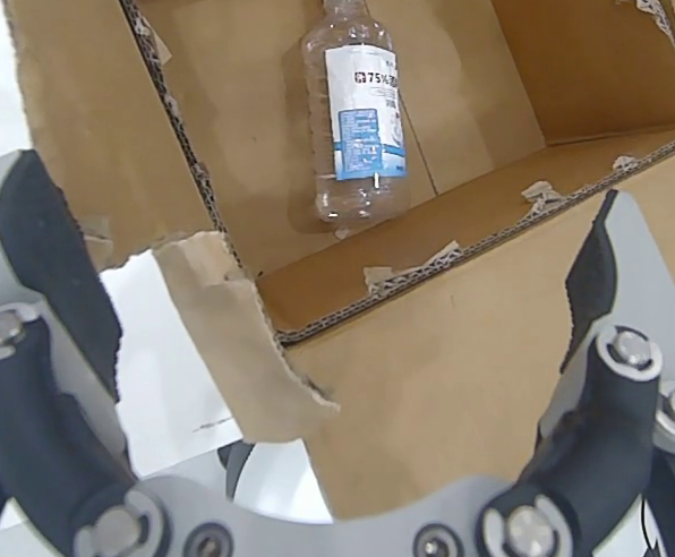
Judging by eye, the bottle near column 357, row 113 is 34.9 cm from the camera.
The difference in camera distance, the box floor near column 484, row 101 minus pixel column 441, row 306, is 17.2 cm.
Taking depth into account, the box floor near column 484, row 101 and pixel column 356, row 71 are 14.8 cm apart.
